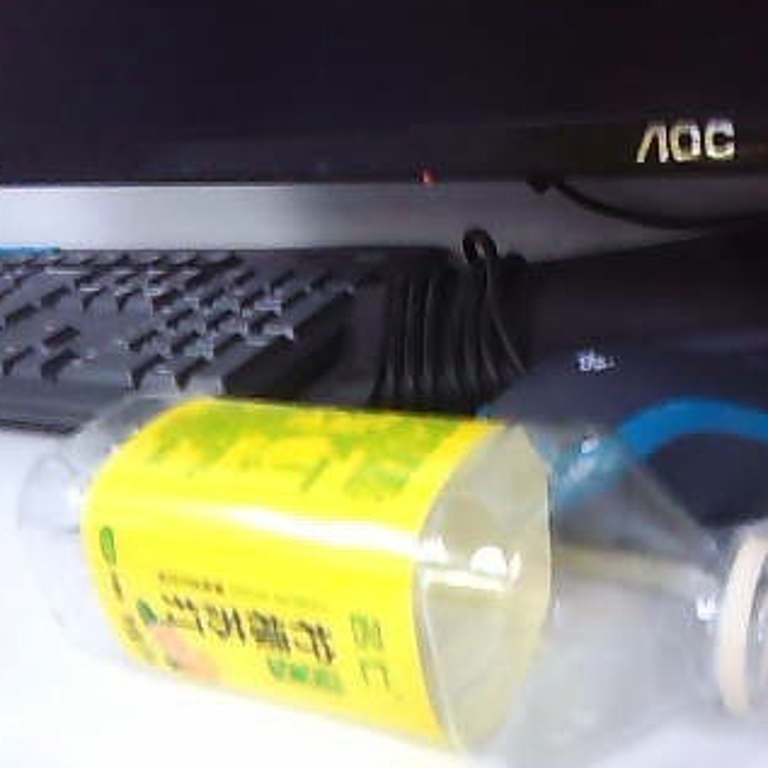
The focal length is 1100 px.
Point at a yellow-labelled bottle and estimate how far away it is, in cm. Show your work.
Location: (476, 585)
Edge pixels: (421, 737), (450, 421)
Size in the image = sqrt((450 - 421)**2 + (737 - 421)**2) = 317 px
Actual size ~ 6.2 cm
Distance = focal length * actual size / size in the image = 1100 * 6.2 / 317 = 21.5 cm
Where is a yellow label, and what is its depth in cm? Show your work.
Location: (250, 529)
Edge pixels: (253, 691), (299, 409)
Size in the image = sqrt((299 - 253)**2 + (691 - 409)**2) = 286 px
Actual size ~ 6.1 cm
Distance = focal length * actual size / size in the image = 1100 * 6.1 / 286 = 23.5 cm
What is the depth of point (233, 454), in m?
0.231
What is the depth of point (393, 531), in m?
0.200
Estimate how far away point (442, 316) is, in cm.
34.2
